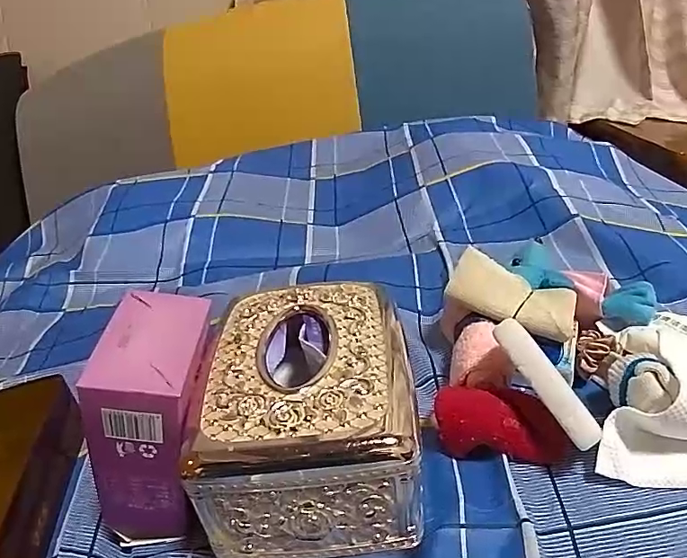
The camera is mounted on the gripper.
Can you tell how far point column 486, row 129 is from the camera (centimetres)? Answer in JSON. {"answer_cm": 96.4}
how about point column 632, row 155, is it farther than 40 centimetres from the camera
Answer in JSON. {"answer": true}
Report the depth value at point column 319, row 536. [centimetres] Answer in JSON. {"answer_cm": 26.1}
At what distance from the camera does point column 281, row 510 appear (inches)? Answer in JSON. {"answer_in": 10.0}
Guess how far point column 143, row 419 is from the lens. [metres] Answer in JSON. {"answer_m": 0.273}
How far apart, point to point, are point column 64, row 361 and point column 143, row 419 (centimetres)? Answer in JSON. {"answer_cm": 35.8}
